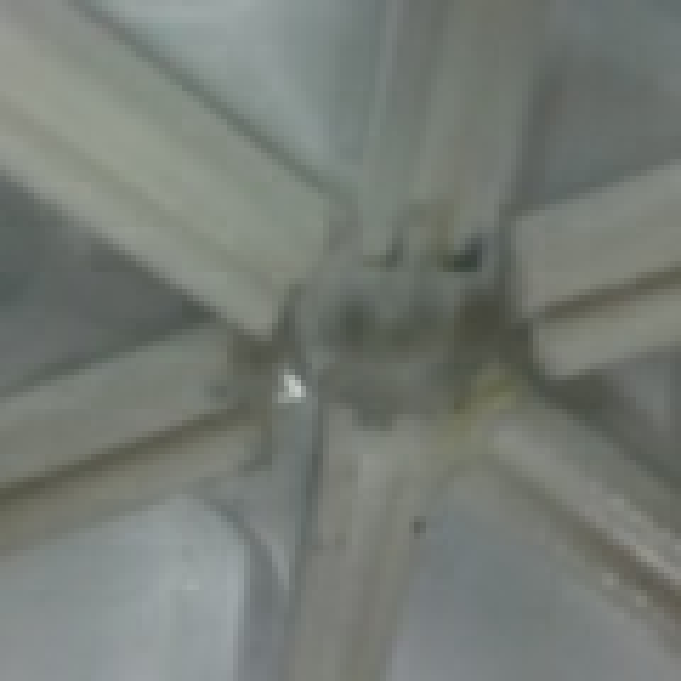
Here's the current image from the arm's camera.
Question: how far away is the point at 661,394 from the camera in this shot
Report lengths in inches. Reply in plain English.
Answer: Approximately 3in.

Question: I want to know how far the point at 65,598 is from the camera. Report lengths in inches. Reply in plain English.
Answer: Somewhere near 4in.

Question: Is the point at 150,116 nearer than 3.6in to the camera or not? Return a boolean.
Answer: True

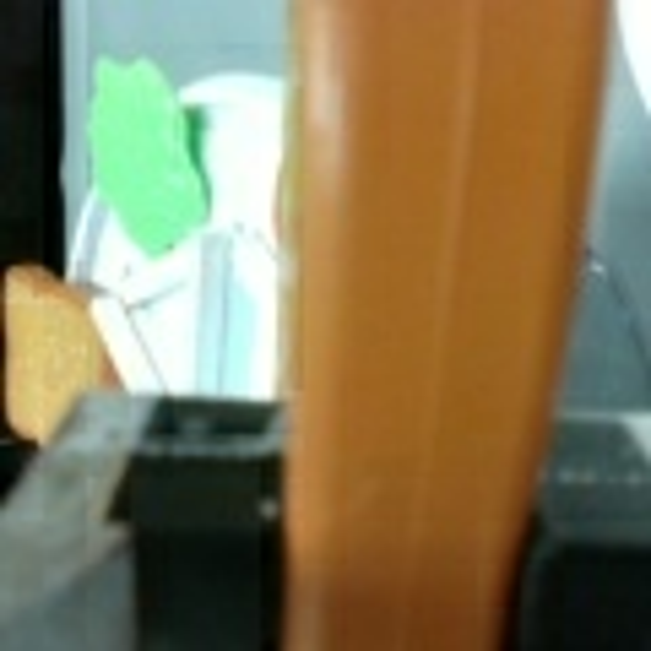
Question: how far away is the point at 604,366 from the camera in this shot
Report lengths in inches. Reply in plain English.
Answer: Approximately 11in.

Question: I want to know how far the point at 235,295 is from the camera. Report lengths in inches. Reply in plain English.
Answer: Somewhere near 11in.

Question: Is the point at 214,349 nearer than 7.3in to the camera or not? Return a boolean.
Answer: False

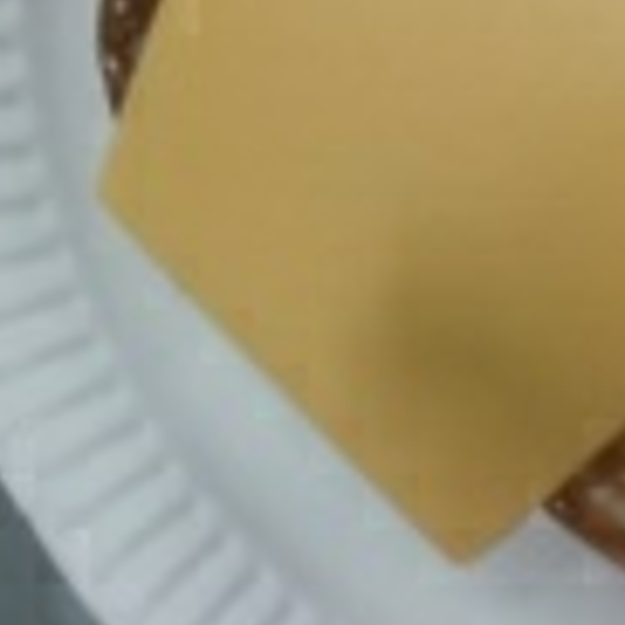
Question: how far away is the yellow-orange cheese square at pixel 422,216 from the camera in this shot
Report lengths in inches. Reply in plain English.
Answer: Approximately 4in.

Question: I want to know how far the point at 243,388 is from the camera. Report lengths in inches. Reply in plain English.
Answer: Somewhere near 6in.

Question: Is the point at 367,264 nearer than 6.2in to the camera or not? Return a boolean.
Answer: True

